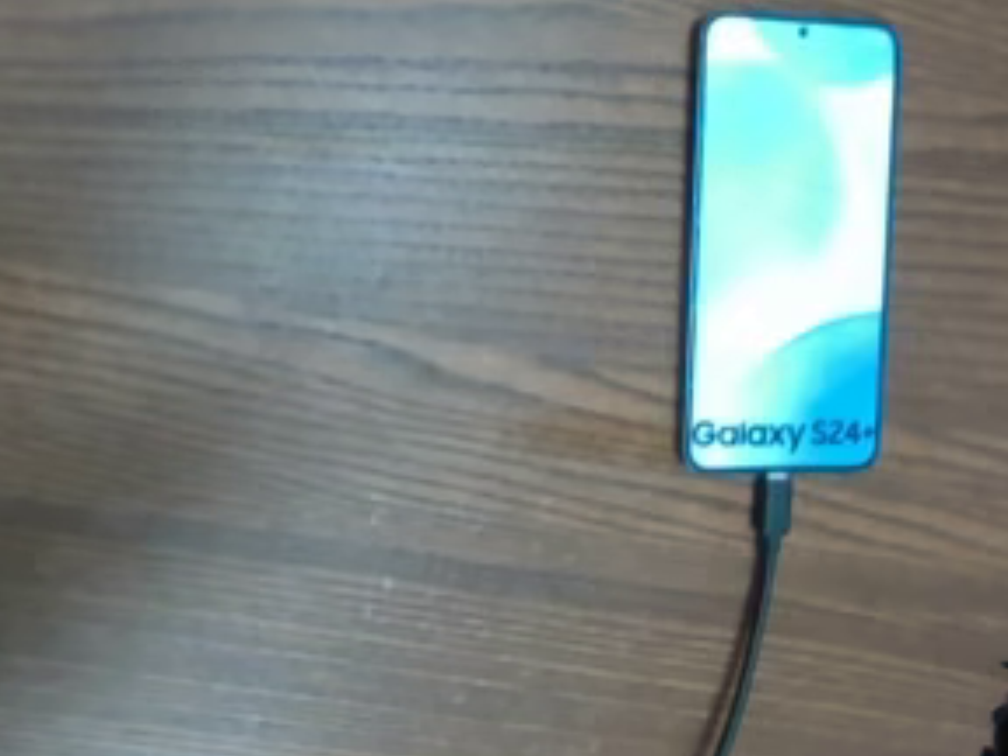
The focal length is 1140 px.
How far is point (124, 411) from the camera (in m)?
0.363
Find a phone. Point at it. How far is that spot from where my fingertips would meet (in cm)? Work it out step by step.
Where the fingertips would meet: pixel (362, 752), depth ≈ 9.5 cm
Phone: pixel (796, 134), depth ≈ 39.2 cm
Ahead = object depth - fingertip depth = 39.2 - 9.5 = 29.7 cm
Right of the fingertips ≈ 14.7 cm
Down from the fingertips ≈ -10.8 cm
Total distance = √(ahead² + right² + down²) = √(29.7² + 14.7² + (-10.8)²) = 34.9 cm
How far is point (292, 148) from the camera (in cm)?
36.7
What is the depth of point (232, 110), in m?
0.362
